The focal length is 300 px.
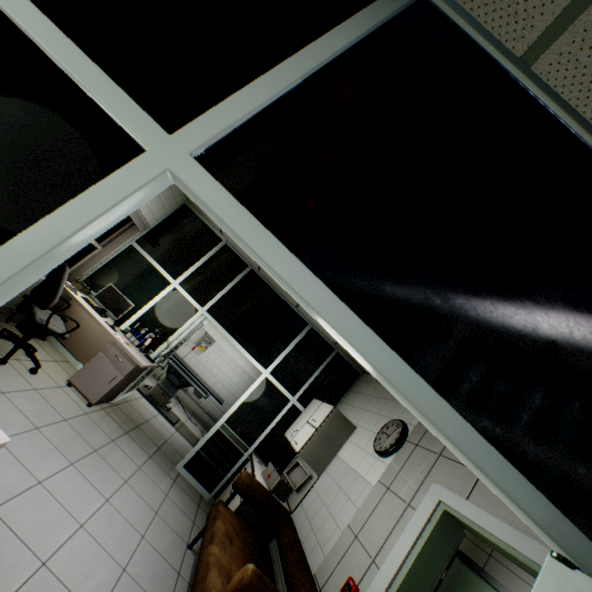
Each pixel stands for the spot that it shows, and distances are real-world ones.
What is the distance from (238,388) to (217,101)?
846cm

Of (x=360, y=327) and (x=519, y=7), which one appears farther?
(x=519, y=7)

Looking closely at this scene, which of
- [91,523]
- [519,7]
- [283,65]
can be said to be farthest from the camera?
[91,523]

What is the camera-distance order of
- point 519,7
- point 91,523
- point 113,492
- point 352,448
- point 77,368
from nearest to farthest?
point 519,7
point 91,523
point 113,492
point 352,448
point 77,368

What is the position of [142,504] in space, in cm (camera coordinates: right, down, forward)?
(-171, 233, 331)

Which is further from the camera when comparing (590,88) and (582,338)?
(590,88)

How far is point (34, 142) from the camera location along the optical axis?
0.75m

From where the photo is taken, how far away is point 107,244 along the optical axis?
5180 mm

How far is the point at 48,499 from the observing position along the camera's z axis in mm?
2398

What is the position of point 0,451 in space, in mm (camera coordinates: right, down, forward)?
(-2393, 1262, 2396)

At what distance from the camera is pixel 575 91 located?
1.10 m

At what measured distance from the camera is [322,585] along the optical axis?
249 cm

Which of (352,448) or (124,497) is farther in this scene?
(352,448)

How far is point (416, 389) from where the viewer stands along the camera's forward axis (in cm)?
75

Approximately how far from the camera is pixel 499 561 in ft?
15.1

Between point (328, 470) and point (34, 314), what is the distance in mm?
4097

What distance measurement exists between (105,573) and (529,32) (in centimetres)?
404

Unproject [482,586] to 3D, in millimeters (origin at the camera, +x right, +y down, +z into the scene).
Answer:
(2826, 4411, 4488)

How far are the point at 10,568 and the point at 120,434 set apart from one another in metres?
2.52

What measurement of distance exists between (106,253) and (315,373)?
4263 millimetres

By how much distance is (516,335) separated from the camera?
2.89 feet

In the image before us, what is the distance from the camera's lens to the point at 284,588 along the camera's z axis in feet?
9.27

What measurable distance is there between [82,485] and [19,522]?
80cm
